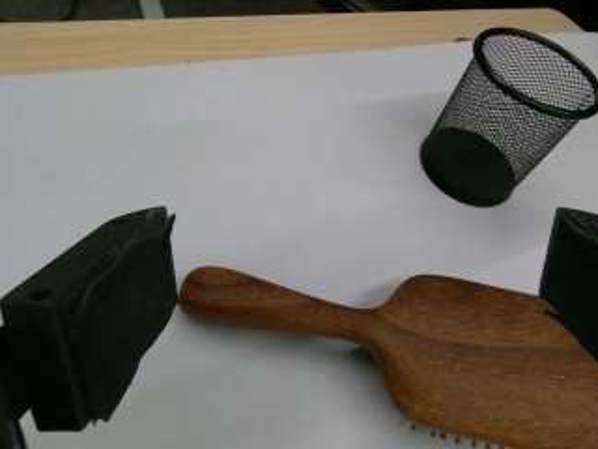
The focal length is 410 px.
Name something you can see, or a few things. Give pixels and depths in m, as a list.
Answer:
- brush (460, 362): 0.192 m

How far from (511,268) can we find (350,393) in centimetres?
15.3

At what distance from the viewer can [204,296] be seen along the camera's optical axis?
213 millimetres

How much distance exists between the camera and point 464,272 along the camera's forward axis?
0.272 metres

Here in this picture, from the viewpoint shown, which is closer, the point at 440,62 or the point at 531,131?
the point at 531,131

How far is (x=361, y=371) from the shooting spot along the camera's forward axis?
22.4 cm

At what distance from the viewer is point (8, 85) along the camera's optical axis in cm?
29.7

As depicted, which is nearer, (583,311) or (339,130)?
(583,311)

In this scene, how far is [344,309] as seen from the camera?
0.212m

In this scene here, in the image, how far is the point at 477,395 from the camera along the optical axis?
0.186m

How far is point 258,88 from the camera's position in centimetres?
34.1

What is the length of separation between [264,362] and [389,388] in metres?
0.068

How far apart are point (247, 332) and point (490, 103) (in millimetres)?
203

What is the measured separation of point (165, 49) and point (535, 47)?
31.2 centimetres

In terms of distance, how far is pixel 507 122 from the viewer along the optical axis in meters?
0.246

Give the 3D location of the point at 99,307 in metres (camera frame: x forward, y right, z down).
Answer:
(0.069, -0.033, 0.014)

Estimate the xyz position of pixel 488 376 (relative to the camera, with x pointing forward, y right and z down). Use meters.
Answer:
(0.189, 0.092, 0.074)

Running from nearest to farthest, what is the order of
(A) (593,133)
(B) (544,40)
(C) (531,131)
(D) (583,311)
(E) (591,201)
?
(D) (583,311), (C) (531,131), (B) (544,40), (E) (591,201), (A) (593,133)
